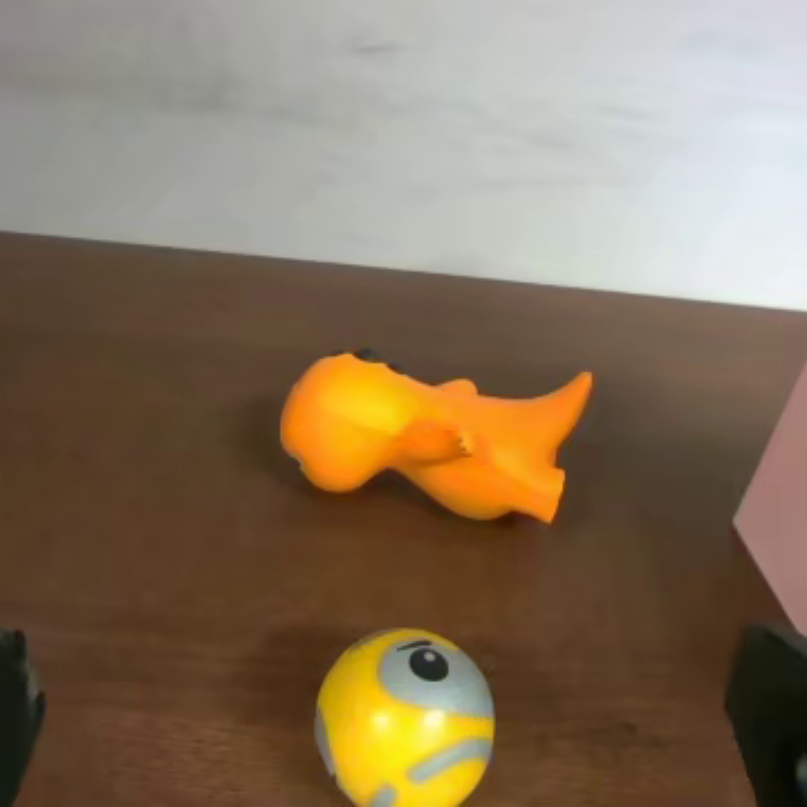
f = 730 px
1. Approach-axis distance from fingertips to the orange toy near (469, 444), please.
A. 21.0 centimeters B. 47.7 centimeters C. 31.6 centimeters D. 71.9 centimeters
A
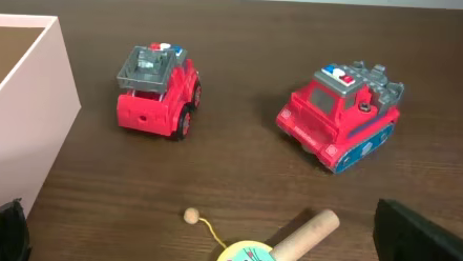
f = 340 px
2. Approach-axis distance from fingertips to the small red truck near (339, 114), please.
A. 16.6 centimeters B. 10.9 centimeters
A
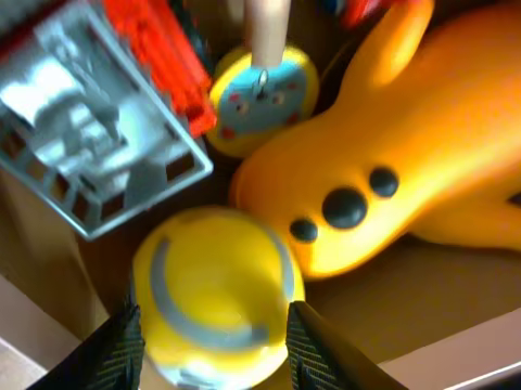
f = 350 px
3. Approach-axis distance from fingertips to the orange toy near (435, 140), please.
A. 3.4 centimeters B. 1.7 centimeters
A
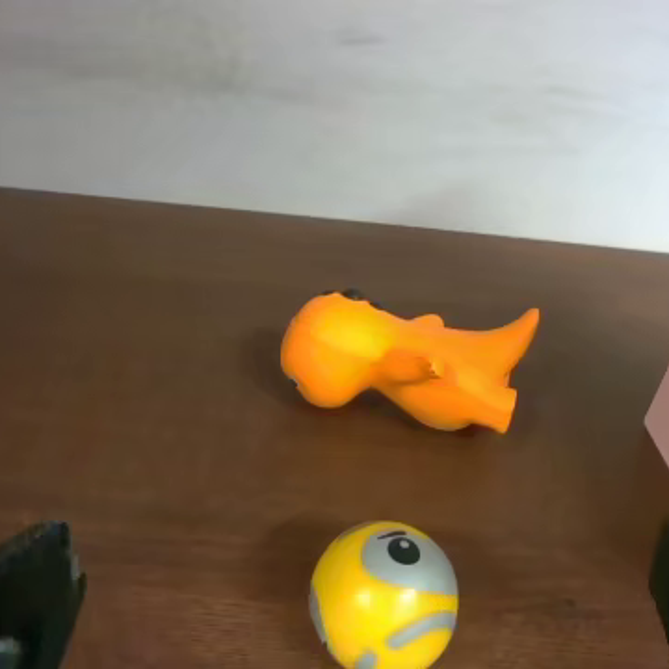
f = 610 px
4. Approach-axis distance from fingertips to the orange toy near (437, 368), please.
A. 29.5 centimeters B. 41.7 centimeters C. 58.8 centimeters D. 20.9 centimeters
D
